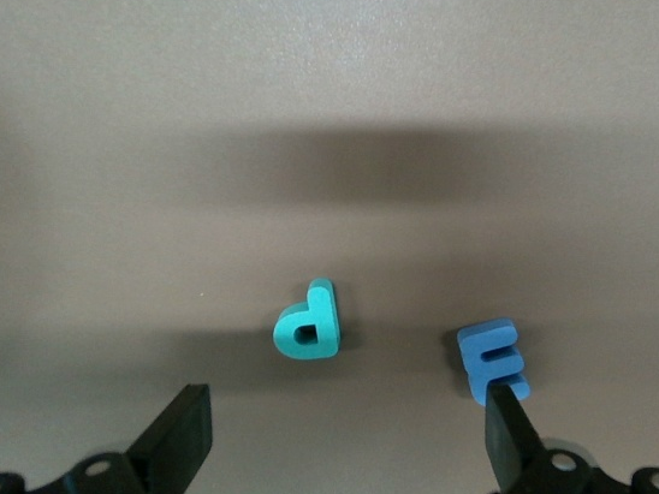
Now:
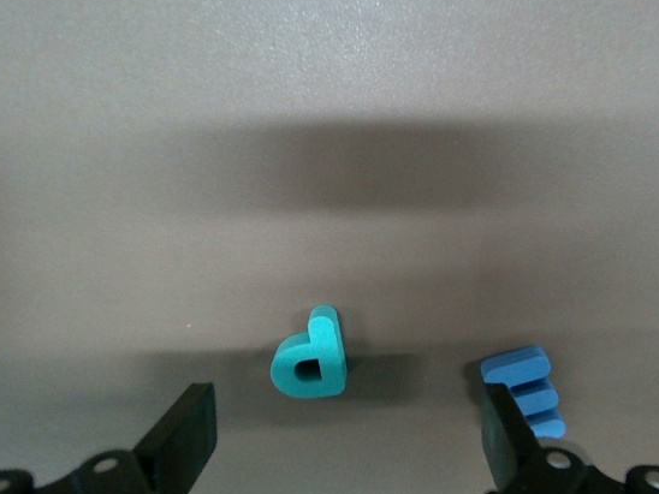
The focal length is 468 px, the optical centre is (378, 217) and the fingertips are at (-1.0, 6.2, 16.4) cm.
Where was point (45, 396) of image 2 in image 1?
[67, 365]
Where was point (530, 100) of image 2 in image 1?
[503, 104]
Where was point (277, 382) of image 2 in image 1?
[278, 344]
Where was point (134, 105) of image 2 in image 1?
[158, 99]
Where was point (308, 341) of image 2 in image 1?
[307, 309]
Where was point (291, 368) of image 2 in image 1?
[291, 332]
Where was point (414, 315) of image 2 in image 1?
[400, 288]
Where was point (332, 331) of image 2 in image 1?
[328, 300]
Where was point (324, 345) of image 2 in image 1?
[321, 313]
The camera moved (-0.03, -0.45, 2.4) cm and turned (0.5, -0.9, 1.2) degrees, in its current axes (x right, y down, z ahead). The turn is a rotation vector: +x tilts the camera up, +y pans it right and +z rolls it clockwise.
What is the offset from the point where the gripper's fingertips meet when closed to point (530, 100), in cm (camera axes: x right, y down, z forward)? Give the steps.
In image 1: (503, 104)
Lens distortion: small
Without the rotation = (503, 104) rotated by (-0.5, 0.9, -1.2) degrees = (508, 105)
Parallax in x = 508 - 530 = -22 px
Pixels from centre = 508 - 378 = 130 px
Depth = (focal length × move right - pixels from centre × move ahead) / parallax = (468 × (-0.03) - 130 × 2.4) / (-22) = (-14.04 - 312) / (-22) = -326.04 / (-22) = 14.8 cm
Right of the camera = (x - centre x) × depth / focal length = (530 - 378) × 14.8 / 468 = 4.8 cm
Down from the camera = (y - centre y) × depth / focal length = (100 - 217) × 14.8 / 468 = -3.7 cm
From the fingertips = (right, down, depth) - fingertips = (4.8, -3.7, 14.8) - (-1.0, 6.2, 16.4) = (5.8, -9.9, -1.6) cm
Would closing now pinch that exact spot? no
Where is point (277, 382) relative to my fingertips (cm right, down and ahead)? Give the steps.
In image 1: (278, 344)
Lens distortion: small
Without the rotation = (278, 344) rotated by (-0.5, 0.9, -1.2) degrees = (288, 350)
Parallax in y = 350 - 382 = -32 px
Pixels from centre = 350 - 217 = 133 px
Depth = (focal length × move down - pixels from centre × move ahead) / parallax = (468 × (-0.45) - 133 × 2.4) / (-32) = (-210.6 - 319.2) / (-32) = -529.8 / (-32) = 16.6 cm
Right of the camera = (x - centre x) × depth / focal length = (277 - 378) × 16.6 / 468 = -3.6 cm
Down from the camera = (y - centre y) × depth / focal length = (382 - 217) × 16.6 / 468 = 5.9 cm
From the fingertips = (right, down, depth) - fingertips = (-3.6, 5.9, 16.6) - (-1.0, 6.2, 16.4) = (-2.6, -0.3, 0.2) cm
Would closing now pinch that exact spot? maybe
